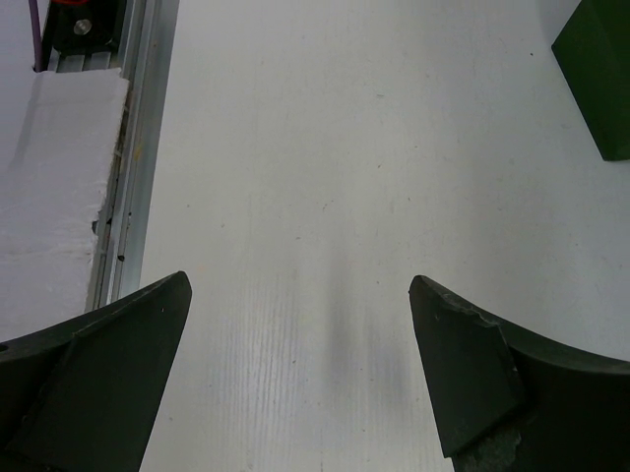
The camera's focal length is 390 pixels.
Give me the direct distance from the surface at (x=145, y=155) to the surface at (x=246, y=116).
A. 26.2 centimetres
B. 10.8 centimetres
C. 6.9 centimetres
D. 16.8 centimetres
B

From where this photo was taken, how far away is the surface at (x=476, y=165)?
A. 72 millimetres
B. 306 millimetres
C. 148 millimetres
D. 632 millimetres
B

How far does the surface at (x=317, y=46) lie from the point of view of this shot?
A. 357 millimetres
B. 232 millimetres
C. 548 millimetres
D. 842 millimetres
A

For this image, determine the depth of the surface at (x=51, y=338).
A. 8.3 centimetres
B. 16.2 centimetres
A

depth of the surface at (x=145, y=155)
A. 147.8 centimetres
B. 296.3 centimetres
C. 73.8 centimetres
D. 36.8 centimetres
D

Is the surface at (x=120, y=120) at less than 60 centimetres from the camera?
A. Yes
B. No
A

